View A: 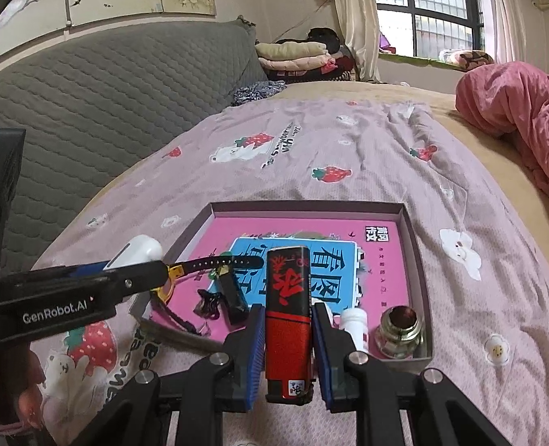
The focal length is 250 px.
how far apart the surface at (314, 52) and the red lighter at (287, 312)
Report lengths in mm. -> 1862 mm
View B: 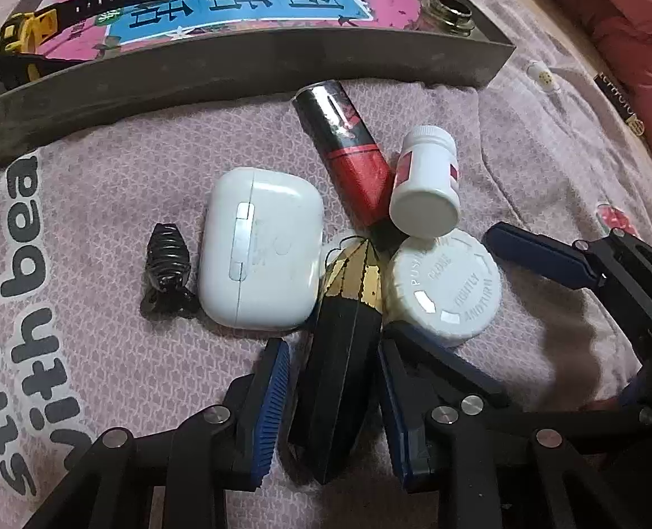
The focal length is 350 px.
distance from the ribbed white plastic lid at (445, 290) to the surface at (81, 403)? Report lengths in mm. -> 140 mm
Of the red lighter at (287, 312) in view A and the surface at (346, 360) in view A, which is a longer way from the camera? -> the red lighter at (287, 312) in view A
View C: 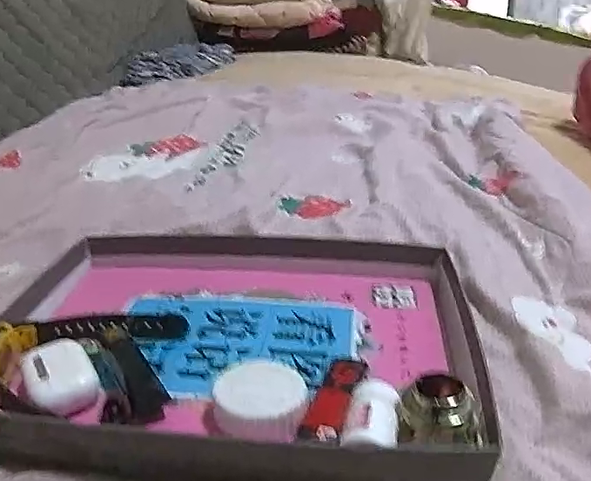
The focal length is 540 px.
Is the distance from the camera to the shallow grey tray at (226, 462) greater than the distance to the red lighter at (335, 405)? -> no
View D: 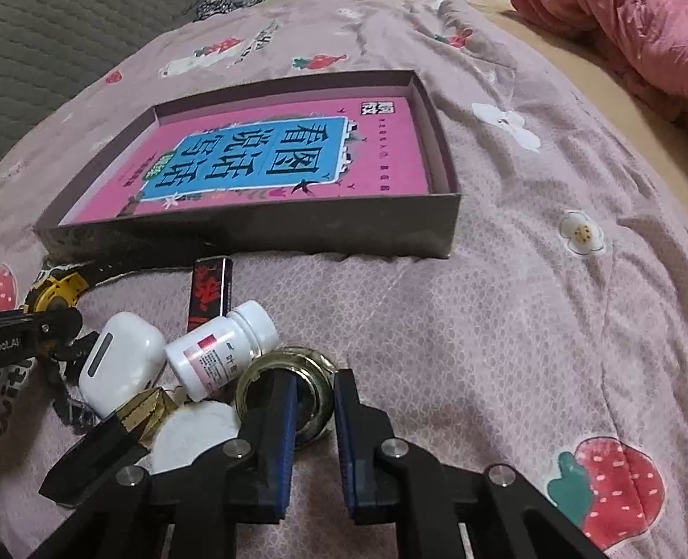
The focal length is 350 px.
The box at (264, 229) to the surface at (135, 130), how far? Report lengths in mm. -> 269 mm
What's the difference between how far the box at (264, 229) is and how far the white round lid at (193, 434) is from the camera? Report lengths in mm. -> 51 mm
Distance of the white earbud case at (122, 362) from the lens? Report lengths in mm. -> 147 mm
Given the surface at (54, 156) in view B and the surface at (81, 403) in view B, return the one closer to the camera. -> the surface at (81, 403) in view B
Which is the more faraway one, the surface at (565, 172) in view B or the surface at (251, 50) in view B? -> the surface at (565, 172) in view B
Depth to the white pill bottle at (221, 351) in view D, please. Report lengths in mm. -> 130 mm
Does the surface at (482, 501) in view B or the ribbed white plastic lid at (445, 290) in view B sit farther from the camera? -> the ribbed white plastic lid at (445, 290) in view B
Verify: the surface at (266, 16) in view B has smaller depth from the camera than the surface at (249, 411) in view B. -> no
